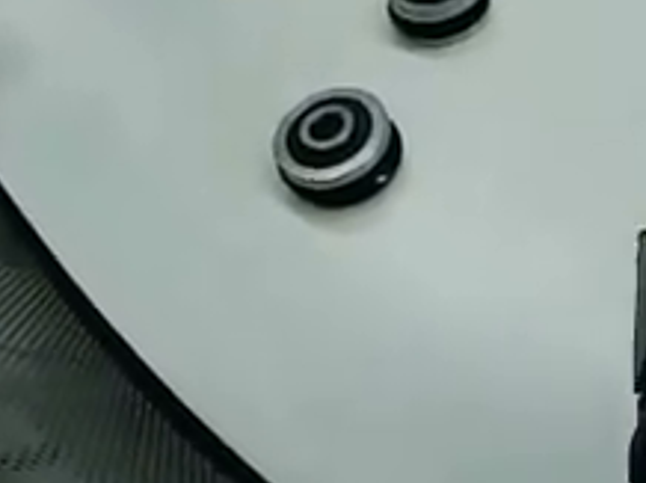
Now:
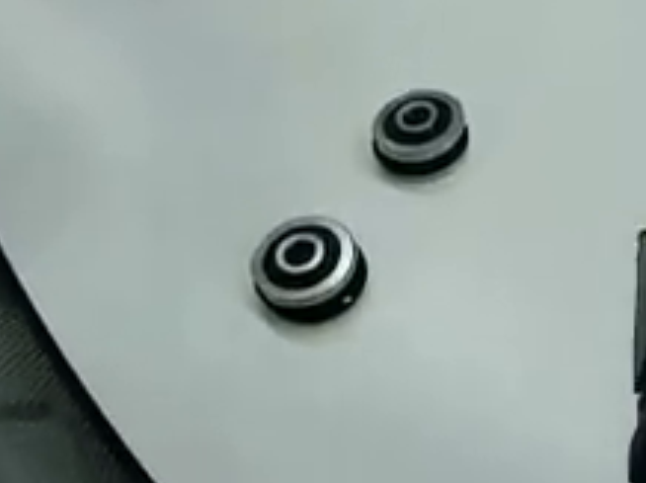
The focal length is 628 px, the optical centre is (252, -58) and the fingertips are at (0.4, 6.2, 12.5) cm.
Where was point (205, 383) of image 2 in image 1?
[235, 288]
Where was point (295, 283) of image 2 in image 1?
[323, 160]
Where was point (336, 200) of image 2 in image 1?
[355, 70]
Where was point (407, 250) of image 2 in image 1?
[432, 122]
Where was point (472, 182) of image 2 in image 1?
[494, 44]
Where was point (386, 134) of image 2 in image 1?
out of view
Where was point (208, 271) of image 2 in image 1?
[229, 157]
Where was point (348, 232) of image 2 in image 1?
[376, 101]
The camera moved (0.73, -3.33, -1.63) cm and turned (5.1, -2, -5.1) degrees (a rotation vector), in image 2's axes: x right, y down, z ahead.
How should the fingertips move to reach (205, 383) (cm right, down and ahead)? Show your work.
Same point in image 1: (235, 288)
Lens distortion: too large to triangulate
Estimated depth ≈ 19.3 cm
Right of the camera ≈ -1.7 cm
Down from the camera ≈ 16.6 cm
Offset = (right, down, depth) − fingertips = (-1.7, 16.6, 19.3) − (0.4, 6.2, 12.5) = (-2.1, 10.4, 6.8) cm
Would closing now pinch that exact spot? no
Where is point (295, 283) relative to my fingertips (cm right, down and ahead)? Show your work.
Same point in image 1: (323, 160)
Lens distortion: too large to triangulate
Estimated depth ≈ 20.6 cm
Right of the camera ≈ 1.6 cm
Down from the camera ≈ 12.5 cm
Offset = (right, down, depth) − fingertips = (1.6, 12.5, 20.6) − (0.4, 6.2, 12.5) = (1.2, 6.3, 8.1) cm
Would closing now pinch that exact spot? no
